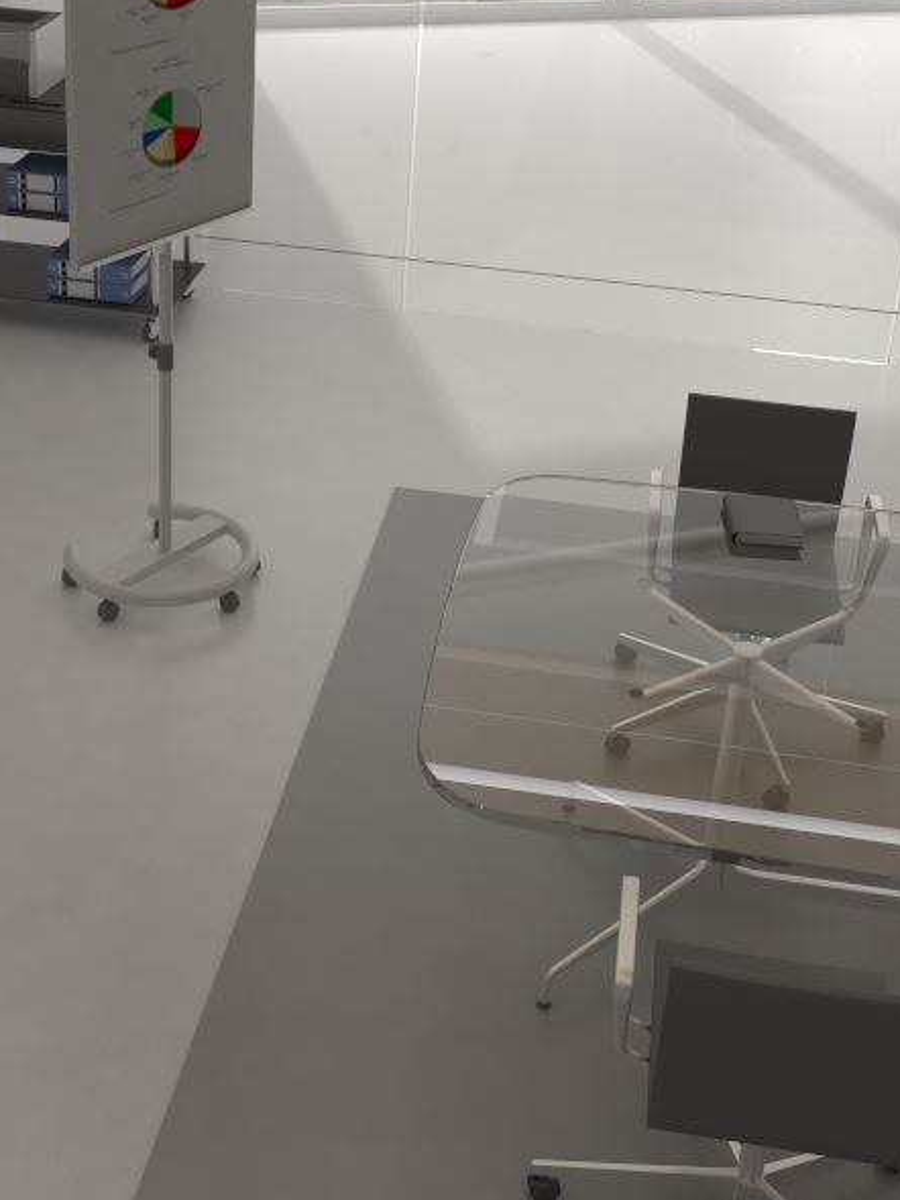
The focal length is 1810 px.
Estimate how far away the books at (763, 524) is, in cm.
409.4
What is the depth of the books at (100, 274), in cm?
671.9
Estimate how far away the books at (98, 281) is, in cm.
674.9
